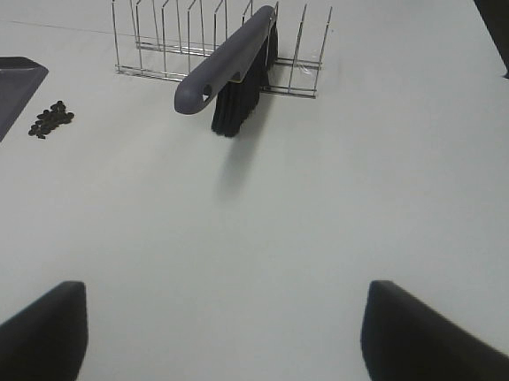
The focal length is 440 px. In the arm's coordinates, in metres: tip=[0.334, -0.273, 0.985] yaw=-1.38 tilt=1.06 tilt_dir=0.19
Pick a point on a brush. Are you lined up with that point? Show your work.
Brush: pixel (226, 62)
Where the gripper would land, going straight down: below the image
Error right in the image ≈ 0.008 m
Error up in the image ≈ 0.350 m
Image right, in the arm's axes = (cos(yaw), sin(yaw)) = (cos(-1.38), sin(-1.38)) = (0.190, -0.982)
Image up, in the arm's axes = (-sin(yaw), cos(yaw)) = (0.982, 0.190)
Move = error right × image right + error up × image up = 0.008 × (0.190, -0.982) + 0.350 × (0.982, 0.190) = (0.345, 0.059) m
Target = tip + move = (0.334, -0.273) + (0.345, 0.059) = (0.679, -0.214) m
Distance to move = √(0.345² + 0.059²) = 0.350 m
Lined up (within 0.02 m)? 0.350 ≥ 0.02, so no
